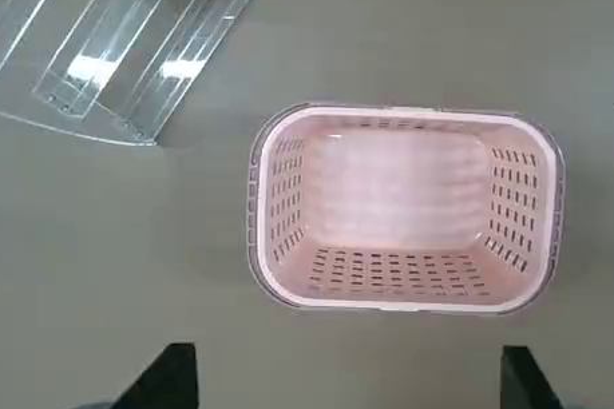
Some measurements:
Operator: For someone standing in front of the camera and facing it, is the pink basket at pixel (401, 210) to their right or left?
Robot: left
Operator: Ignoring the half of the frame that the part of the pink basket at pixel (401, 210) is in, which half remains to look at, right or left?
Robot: left
